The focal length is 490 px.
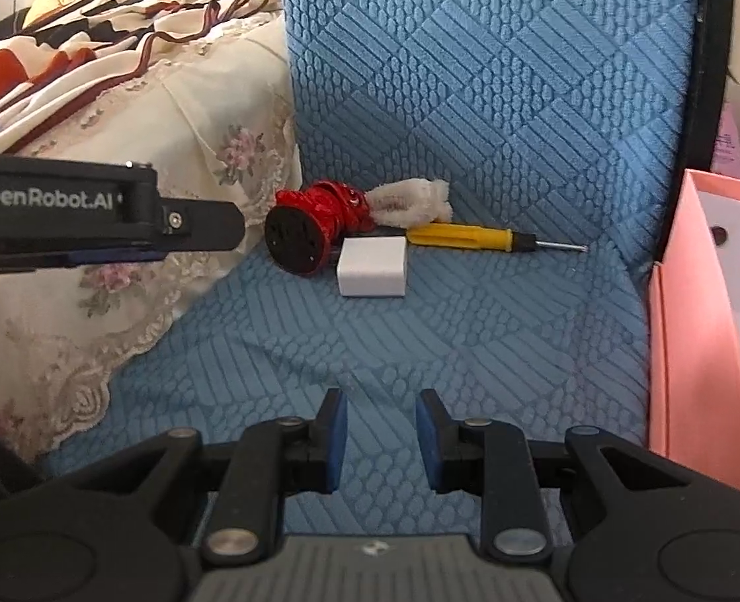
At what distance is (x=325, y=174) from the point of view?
454 mm

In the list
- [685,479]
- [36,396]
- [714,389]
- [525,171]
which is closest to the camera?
[685,479]

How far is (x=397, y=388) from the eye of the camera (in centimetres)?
30.7

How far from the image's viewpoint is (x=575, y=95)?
316 millimetres

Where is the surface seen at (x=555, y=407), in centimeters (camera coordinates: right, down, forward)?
(11.3, 6.5, 28.0)

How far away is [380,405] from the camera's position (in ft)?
0.982

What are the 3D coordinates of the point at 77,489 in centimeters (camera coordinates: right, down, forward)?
(-4.6, 3.0, 6.3)

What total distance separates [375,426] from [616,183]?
25.4cm

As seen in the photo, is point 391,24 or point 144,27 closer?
point 391,24

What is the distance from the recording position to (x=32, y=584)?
4.2 centimetres

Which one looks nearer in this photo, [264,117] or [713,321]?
[713,321]

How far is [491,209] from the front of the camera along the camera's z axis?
1.320 ft

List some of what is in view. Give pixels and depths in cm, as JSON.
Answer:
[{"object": "pink box", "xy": [694, 325], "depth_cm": 22.0}]

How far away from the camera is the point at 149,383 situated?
1.092ft

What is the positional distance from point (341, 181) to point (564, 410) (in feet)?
0.946

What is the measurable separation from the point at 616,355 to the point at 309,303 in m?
0.229

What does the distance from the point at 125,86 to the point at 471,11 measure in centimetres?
28.9

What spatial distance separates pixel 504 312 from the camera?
1.139 feet
